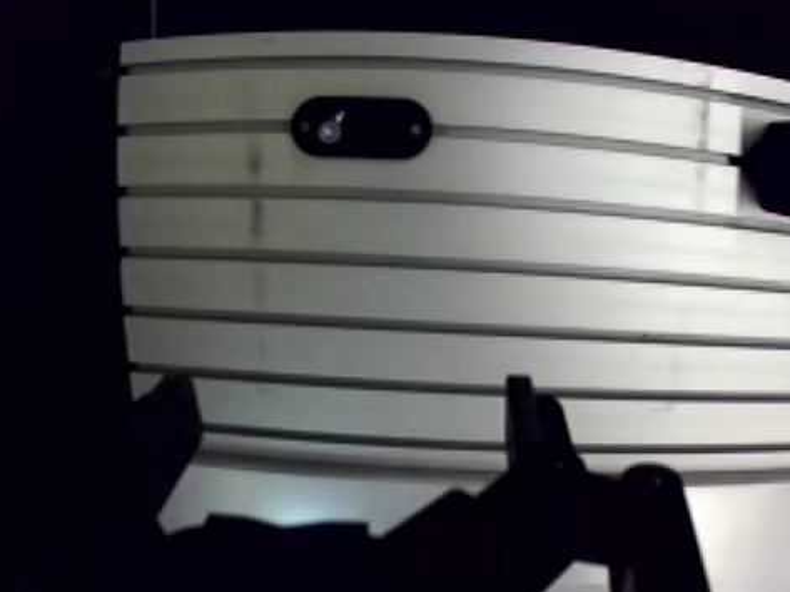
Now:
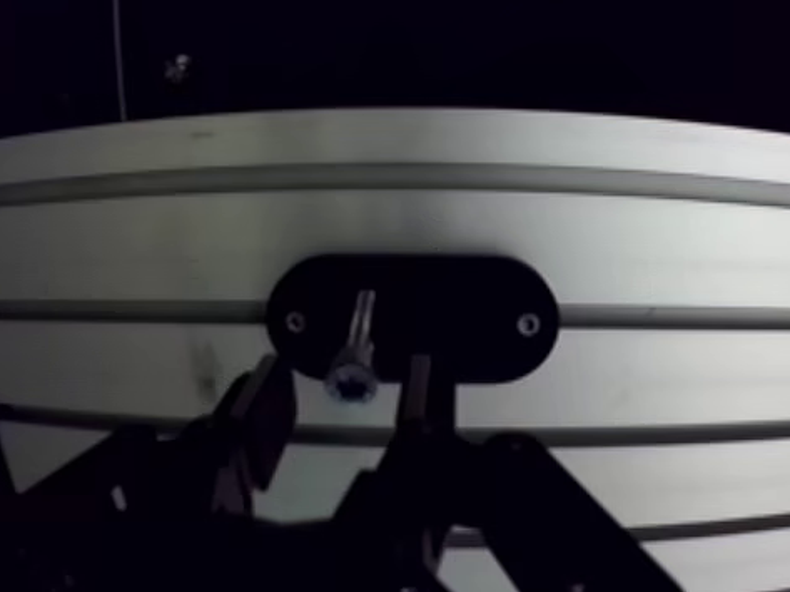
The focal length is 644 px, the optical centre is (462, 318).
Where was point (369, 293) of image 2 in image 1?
[342, 112]
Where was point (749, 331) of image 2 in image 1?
[541, 144]
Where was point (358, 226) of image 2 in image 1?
[338, 84]
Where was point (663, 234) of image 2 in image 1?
[488, 91]
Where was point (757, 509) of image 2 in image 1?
[562, 259]
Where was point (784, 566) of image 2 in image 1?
[591, 309]
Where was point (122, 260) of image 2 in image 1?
[216, 100]
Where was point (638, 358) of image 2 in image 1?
[477, 155]
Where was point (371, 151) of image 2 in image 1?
[346, 49]
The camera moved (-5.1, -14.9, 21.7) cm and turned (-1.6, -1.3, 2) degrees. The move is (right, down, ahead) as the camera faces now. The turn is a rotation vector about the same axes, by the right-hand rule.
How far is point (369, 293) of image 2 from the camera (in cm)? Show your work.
Match in image 1: (342, 112)
Lens distortion: too large to triangulate
Depth by eye ≈ 21.7 cm
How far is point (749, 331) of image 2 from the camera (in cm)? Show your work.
Match in image 1: (541, 144)
Lens distortion: too large to triangulate
Depth by eye ≈ 23.8 cm
